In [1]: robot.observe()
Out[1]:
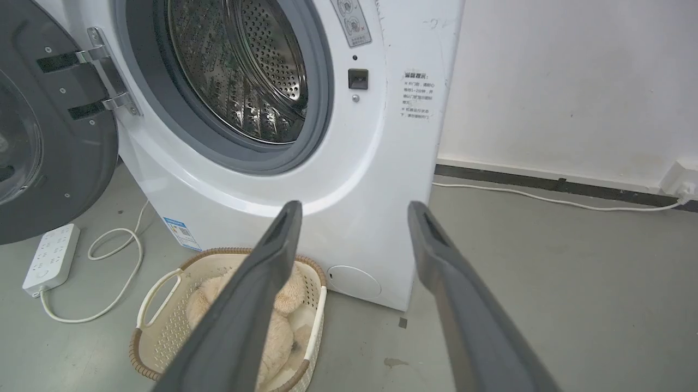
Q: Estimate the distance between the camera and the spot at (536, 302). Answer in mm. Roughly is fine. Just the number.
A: 565
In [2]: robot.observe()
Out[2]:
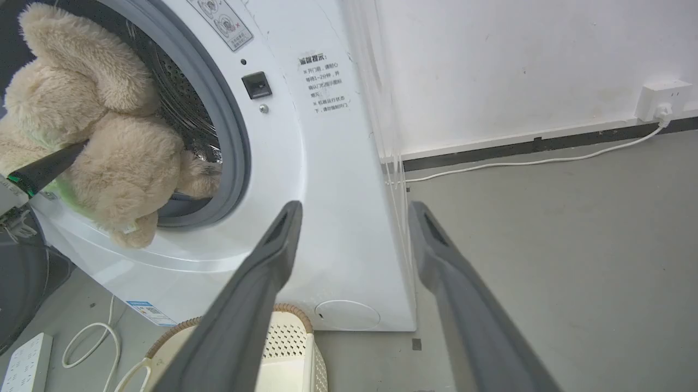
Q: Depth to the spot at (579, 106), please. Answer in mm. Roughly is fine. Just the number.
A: 675
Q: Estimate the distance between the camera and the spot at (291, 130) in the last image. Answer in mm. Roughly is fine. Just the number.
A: 269
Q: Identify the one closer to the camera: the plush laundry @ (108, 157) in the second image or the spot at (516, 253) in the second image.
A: plush laundry @ (108, 157) in the second image
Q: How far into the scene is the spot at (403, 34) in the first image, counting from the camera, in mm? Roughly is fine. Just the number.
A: 239
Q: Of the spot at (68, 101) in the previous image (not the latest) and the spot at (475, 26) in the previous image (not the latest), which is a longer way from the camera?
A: spot at (475, 26) in the previous image (not the latest)
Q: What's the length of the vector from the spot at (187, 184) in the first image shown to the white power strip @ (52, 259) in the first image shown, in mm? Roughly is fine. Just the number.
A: 571
